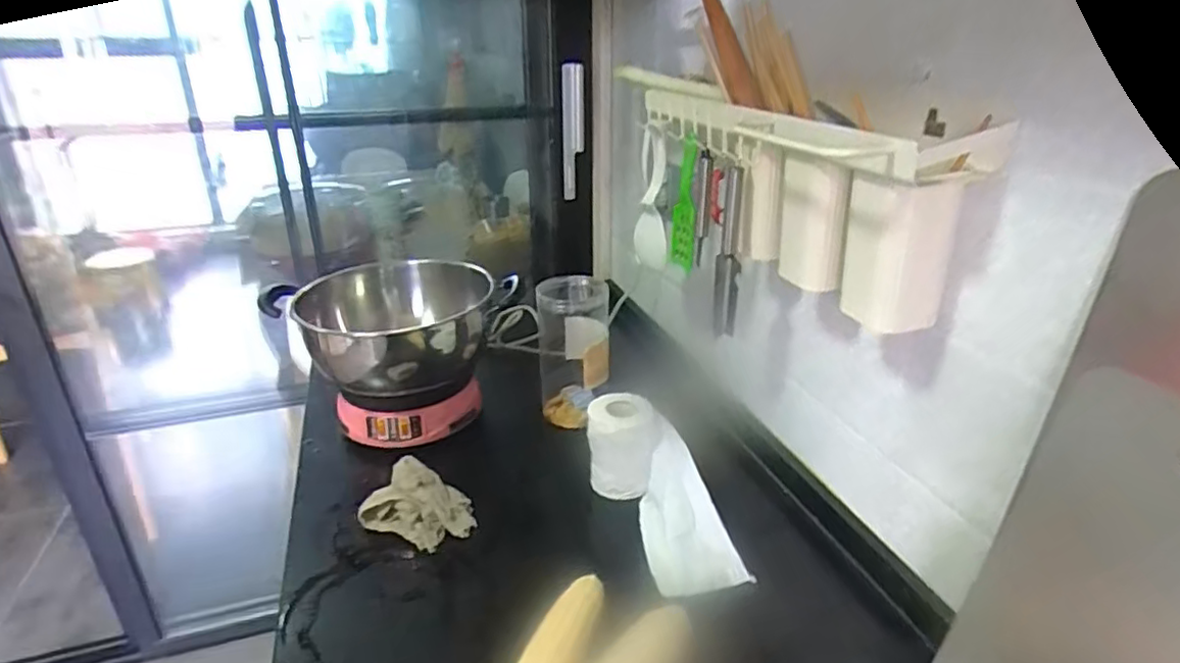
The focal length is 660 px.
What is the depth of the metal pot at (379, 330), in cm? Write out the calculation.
Edges: (259, 312), (501, 294)
Actual size ~ 35.0 cm
Size in pixels = sqrt((501 - 259)**2 + (312 - 294)**2) = 243 px
Distance from the camera = focal length * actual size / size in pixels = 660 * 35.0 / 243 = 95.1 cm
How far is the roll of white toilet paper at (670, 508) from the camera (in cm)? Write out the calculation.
Edges: (603, 394), (704, 594)
Actual size ~ 25.1 cm
Size in pixels = sqrt((704 - 603)**2 + (594 - 394)**2) = 224 px
Distance from the camera = focal length * actual size / size in pixels = 660 * 25.1 / 224 = 74.0 cm
